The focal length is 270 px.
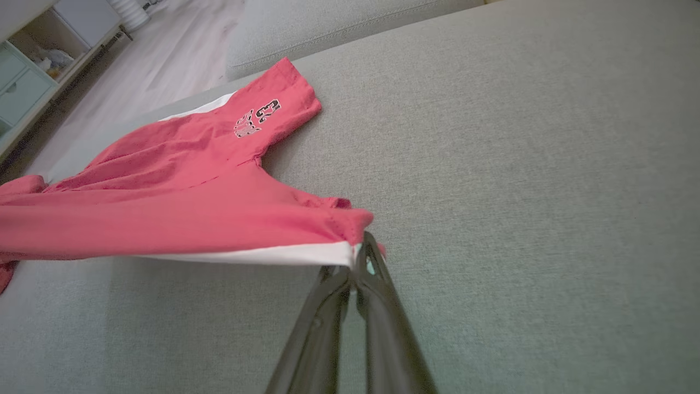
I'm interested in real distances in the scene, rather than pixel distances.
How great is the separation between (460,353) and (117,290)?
0.319 m

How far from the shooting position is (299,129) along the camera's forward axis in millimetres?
295

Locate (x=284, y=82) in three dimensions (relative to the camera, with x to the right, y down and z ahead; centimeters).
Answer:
(-7.9, -16.4, 32.1)

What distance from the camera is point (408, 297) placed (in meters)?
0.188

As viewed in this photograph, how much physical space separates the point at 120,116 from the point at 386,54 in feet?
5.988

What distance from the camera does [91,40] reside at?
6.504 feet

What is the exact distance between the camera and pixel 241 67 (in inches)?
22.37

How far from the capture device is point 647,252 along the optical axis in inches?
6.31

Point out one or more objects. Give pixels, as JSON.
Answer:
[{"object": "shorts", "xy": [181, 191]}]

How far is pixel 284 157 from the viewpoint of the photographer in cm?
27.8

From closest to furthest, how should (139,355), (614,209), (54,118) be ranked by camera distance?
(614,209) < (139,355) < (54,118)

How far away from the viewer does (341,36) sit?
0.519 metres

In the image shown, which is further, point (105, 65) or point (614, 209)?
point (105, 65)

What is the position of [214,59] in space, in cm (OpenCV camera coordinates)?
(-76.9, -91.0, 150.6)

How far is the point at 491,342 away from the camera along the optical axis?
6.50 inches

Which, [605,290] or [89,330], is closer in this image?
[605,290]

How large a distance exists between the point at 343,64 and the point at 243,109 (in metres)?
0.141

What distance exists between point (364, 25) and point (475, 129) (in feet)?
1.332
